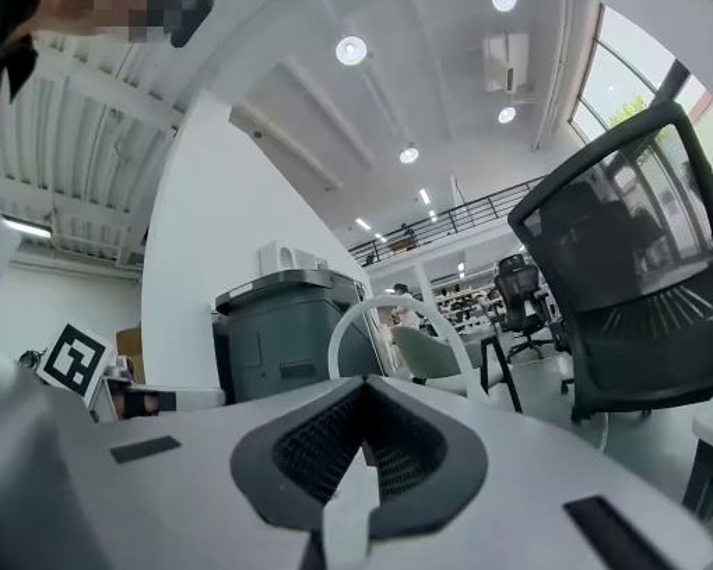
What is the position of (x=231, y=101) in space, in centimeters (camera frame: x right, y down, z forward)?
(-82.2, -116.9, 98.5)

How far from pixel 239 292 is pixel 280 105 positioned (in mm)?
5557

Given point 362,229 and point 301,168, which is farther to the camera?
point 362,229

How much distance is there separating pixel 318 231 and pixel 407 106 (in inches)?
155.02

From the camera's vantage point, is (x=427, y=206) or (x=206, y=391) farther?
(x=427, y=206)

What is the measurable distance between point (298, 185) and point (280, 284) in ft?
20.840

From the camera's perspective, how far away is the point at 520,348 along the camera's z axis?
194.1cm

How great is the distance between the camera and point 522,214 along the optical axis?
0.390m

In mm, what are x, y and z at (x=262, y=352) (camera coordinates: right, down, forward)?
(-317, 228, 666)

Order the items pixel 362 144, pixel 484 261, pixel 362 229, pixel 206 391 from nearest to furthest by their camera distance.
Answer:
1. pixel 206 391
2. pixel 362 144
3. pixel 484 261
4. pixel 362 229

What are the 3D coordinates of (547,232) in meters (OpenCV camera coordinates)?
(0.428, -0.116, 0.364)

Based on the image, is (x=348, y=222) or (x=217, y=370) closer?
(x=217, y=370)

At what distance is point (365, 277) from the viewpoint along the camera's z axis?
4.624 m

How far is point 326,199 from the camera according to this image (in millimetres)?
6642

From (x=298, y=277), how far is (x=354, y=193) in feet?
21.375

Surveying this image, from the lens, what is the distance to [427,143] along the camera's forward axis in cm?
493.9

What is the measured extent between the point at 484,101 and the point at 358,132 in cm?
325.9

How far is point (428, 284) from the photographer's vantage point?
5.451m

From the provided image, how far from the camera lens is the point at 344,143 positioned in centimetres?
506.6

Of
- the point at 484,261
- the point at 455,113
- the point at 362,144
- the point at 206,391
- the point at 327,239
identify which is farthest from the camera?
the point at 484,261

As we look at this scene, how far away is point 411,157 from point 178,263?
547.4cm

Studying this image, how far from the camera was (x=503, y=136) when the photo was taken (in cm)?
427.5

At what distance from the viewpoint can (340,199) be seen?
6.622 m
